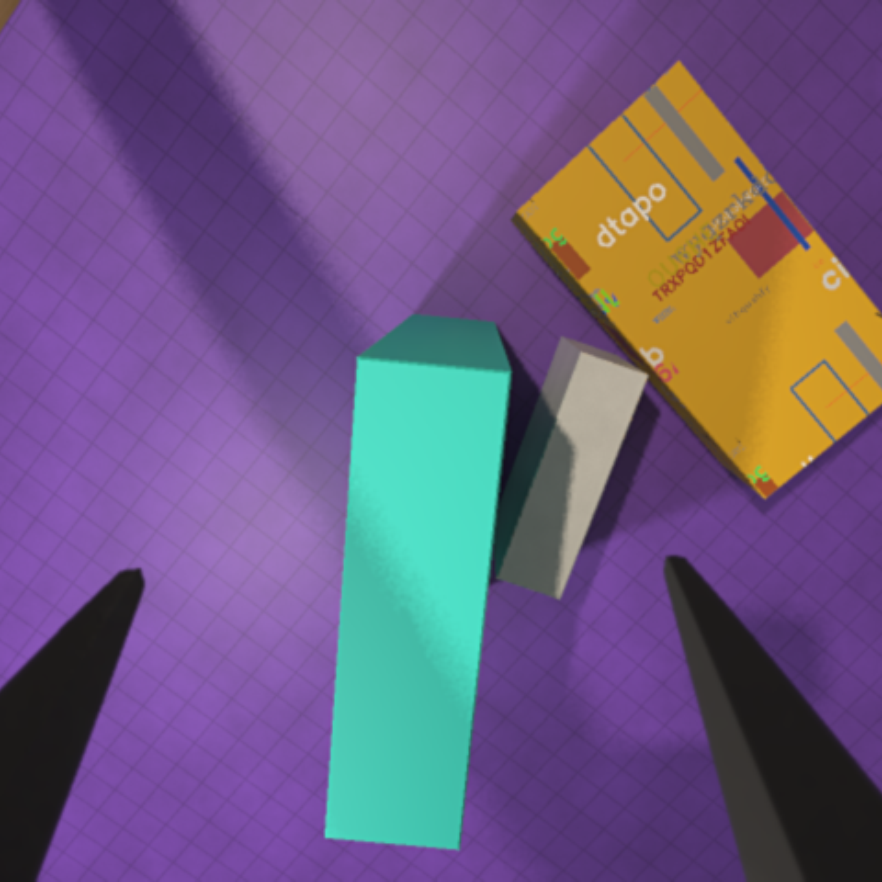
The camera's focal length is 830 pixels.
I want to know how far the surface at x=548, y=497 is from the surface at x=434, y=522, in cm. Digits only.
15.5
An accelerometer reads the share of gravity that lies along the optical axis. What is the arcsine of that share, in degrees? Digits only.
78
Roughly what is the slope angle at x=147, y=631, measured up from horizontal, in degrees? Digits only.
0
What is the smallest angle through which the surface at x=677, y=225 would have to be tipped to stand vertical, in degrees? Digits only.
90
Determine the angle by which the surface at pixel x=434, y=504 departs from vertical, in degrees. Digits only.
90
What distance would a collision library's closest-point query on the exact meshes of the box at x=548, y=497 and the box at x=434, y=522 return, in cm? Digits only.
1.2
